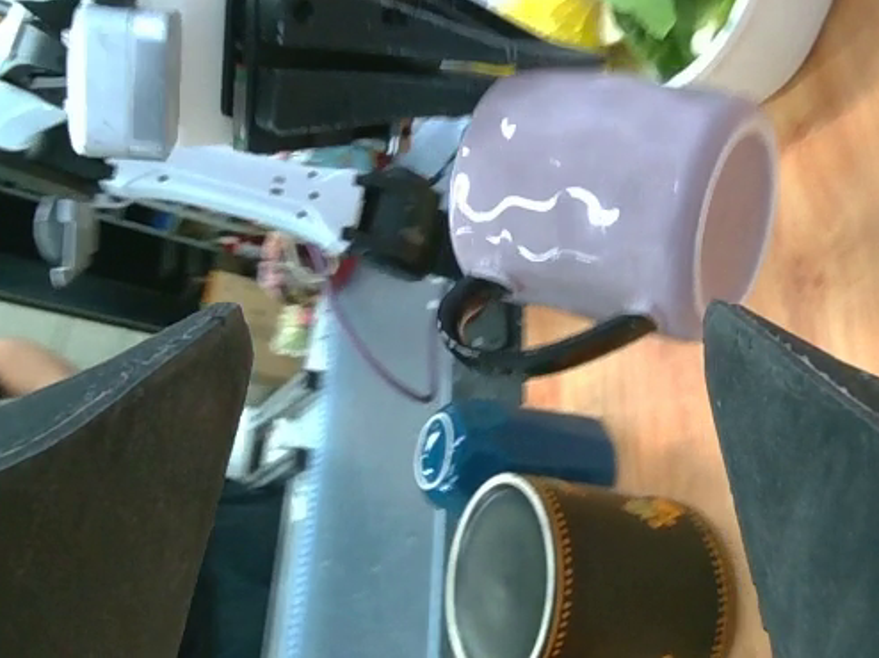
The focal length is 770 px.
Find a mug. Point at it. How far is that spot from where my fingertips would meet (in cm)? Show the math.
Where the fingertips would meet: pixel (447, 319), depth: about 14.9 cm
Mug: pixel (614, 182), depth: about 23.2 cm
Forward = object depth - fingertip depth = 23.2 - 14.9 = 8.3 cm
Right of the fingertips: about 4.7 cm
Down from the fingertips: about -3.1 cm
Straight-line distance = sqrt(forward^2 + right^2 + down^2) = sqrt(8.3^2 + 4.7^2 + (-3.1)^2) = 10.0 cm
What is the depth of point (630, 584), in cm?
35.7
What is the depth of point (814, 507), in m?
0.10
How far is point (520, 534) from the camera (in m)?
0.38
